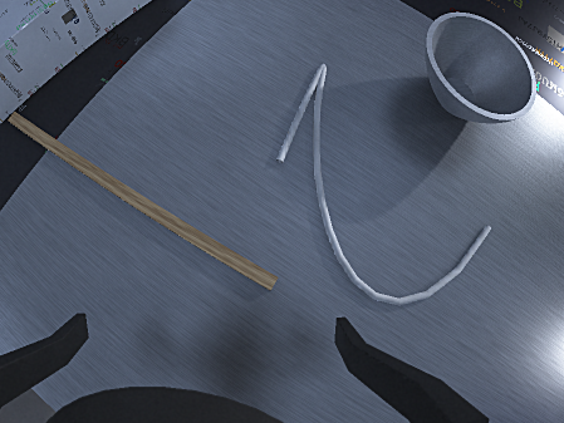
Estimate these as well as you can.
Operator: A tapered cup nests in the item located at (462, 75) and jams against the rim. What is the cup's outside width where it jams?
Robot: 7.9 centimeters
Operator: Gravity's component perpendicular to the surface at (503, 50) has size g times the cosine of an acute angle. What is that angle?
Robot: 69 deg
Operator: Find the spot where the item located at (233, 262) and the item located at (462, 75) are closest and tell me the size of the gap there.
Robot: 15.0 centimeters
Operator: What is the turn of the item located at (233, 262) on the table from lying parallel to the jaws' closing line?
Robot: 31 deg
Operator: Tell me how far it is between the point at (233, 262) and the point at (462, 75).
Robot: 21.8 centimeters
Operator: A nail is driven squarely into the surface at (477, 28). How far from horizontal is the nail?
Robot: 18 deg
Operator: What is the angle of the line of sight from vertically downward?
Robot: 15 deg
